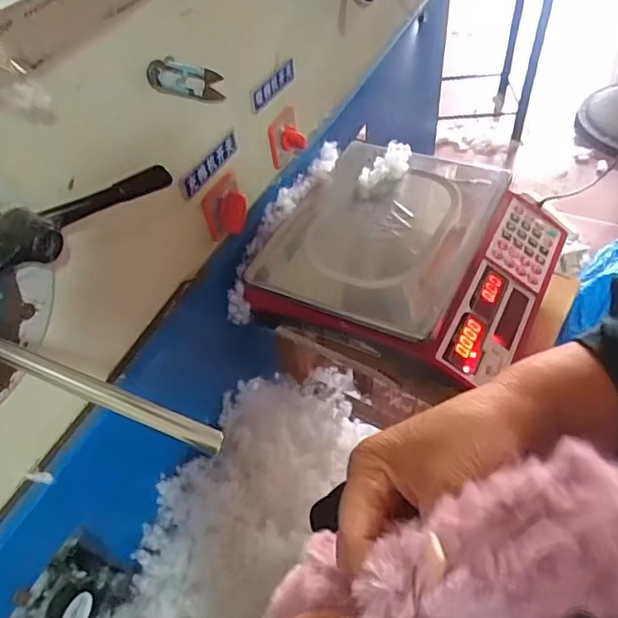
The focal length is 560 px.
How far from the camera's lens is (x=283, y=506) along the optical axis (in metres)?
0.674

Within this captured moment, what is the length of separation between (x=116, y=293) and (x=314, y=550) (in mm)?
335

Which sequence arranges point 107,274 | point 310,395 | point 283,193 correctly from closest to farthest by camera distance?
point 107,274
point 283,193
point 310,395

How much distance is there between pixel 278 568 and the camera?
0.602m

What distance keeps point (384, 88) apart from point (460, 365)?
108.6 centimetres

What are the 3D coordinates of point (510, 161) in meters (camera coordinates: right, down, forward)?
(0.592, -0.434, 1.646)

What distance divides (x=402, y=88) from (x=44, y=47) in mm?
1272

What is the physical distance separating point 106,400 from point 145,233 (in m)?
0.284

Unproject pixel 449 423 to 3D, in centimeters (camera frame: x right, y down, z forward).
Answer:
(6.8, 5.6, 27.3)

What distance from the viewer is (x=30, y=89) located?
360mm

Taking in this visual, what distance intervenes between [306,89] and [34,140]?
0.535m

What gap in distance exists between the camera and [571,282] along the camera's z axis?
71.7 cm

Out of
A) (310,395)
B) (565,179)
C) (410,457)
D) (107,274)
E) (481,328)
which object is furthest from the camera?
(565,179)

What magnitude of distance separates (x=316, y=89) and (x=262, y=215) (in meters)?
0.290

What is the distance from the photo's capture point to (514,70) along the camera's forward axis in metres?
1.638

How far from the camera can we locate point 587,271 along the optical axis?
1181 mm

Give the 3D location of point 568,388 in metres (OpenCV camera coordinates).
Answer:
(0.133, 0.040, 0.286)

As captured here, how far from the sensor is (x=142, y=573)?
0.619 metres

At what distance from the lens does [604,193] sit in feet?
4.988

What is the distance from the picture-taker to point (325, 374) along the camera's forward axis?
33.44 inches

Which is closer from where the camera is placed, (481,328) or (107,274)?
(107,274)

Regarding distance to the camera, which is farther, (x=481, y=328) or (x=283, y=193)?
(x=283, y=193)
